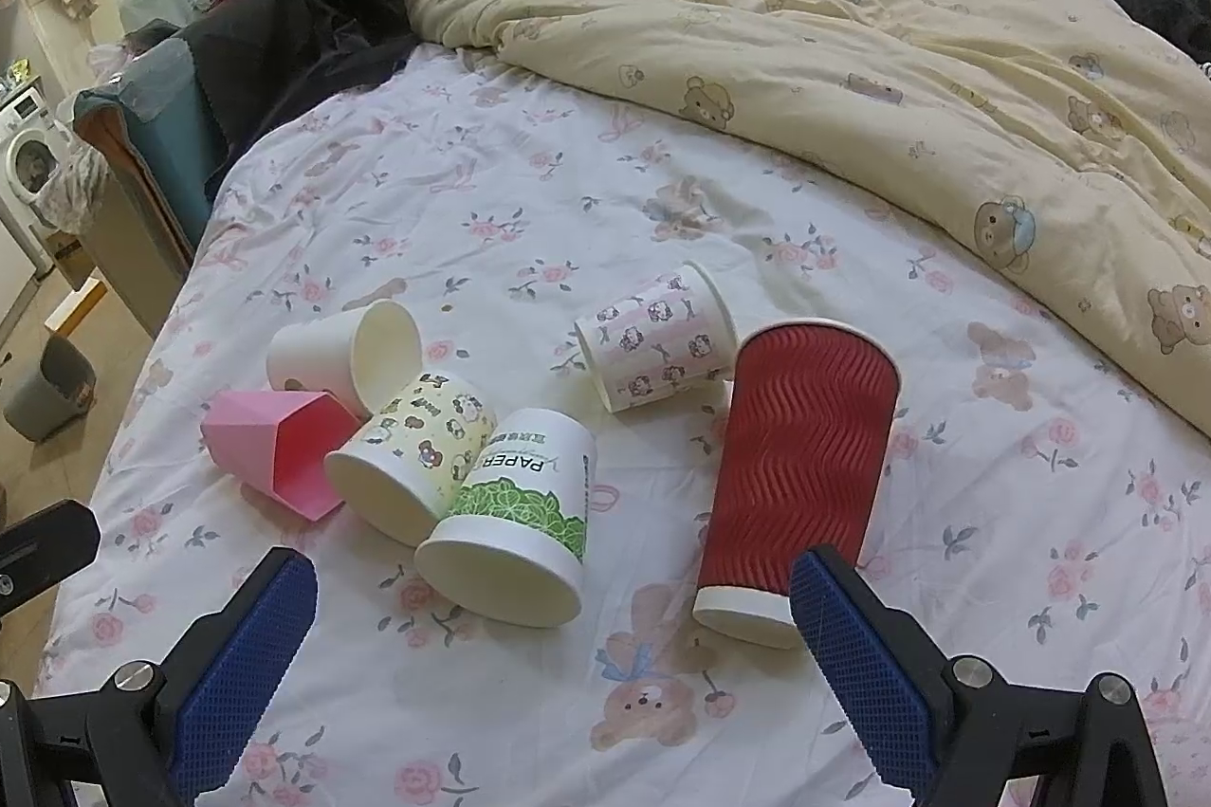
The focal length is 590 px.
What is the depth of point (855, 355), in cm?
23.5
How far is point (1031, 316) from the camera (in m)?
0.290
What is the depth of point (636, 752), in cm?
20.0
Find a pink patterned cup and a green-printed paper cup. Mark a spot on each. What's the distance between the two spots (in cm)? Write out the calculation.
Pink patterned cup: at (659, 335), depth: about 28.5 cm
Green-printed paper cup: at (517, 524), depth: about 22.1 cm
Offset across the image: about 10.3 cm
Depth offset = 28.5 - 22.1 = 6.4 cm
Distance = sqrt(offset across the image^2 + depth offset^2) = sqrt(10.3^2 + 6.4^2) = 12.1 cm
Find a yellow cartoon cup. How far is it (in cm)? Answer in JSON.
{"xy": [412, 458], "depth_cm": 25.4}
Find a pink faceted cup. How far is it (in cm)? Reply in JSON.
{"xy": [275, 441], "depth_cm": 26.4}
